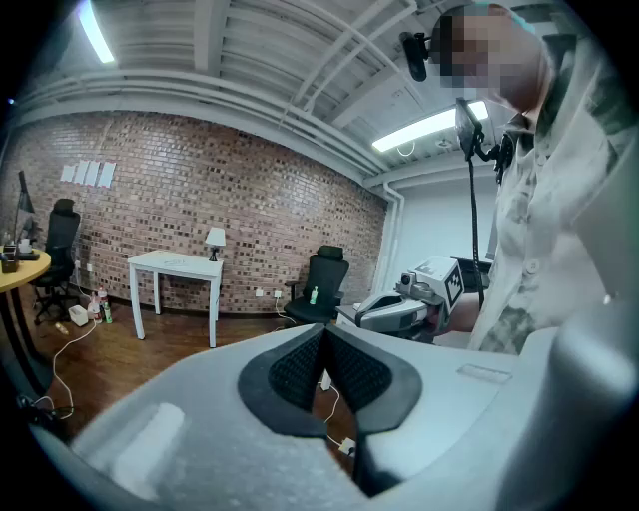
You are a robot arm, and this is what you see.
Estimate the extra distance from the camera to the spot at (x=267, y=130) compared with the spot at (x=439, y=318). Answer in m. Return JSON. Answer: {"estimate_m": 1.35}
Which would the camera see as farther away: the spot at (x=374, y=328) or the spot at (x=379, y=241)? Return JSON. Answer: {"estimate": "spot at (x=379, y=241)"}
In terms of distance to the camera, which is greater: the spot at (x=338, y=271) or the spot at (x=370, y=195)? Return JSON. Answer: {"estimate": "spot at (x=370, y=195)"}
